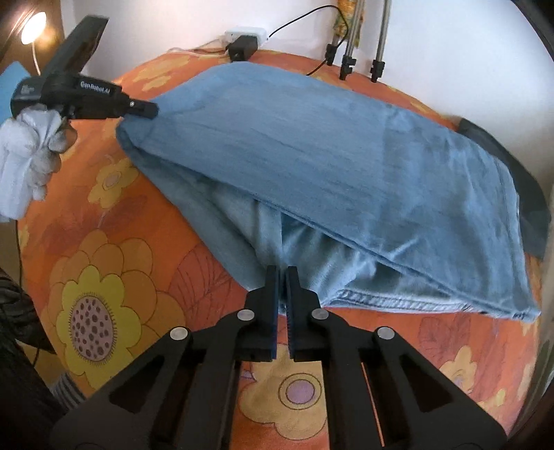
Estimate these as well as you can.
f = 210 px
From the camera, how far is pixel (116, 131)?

Roughly 6.6 inches

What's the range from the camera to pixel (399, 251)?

Roughly 4.8 inches

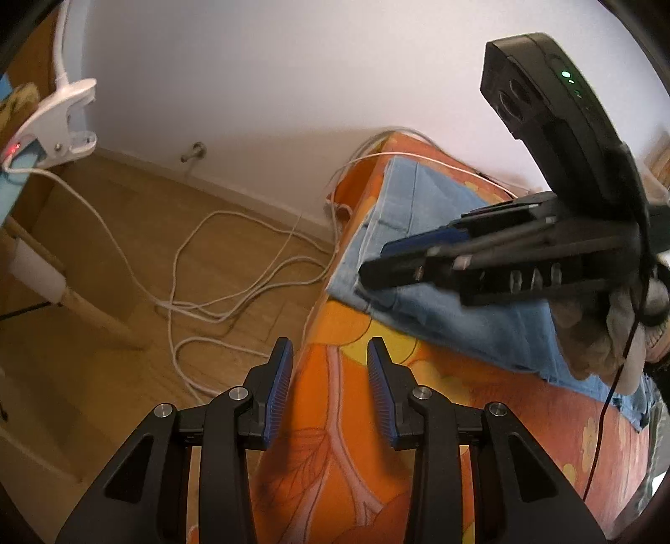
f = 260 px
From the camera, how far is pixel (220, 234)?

Roughly 23.6 inches

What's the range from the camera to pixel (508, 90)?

Roughly 2.7 inches

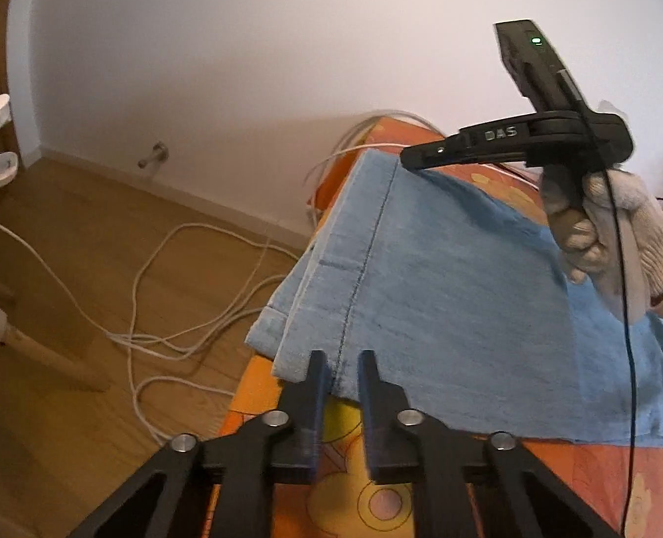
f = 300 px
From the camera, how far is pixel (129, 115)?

Roughly 21.0 inches

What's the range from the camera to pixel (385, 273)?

Roughly 6.8 inches

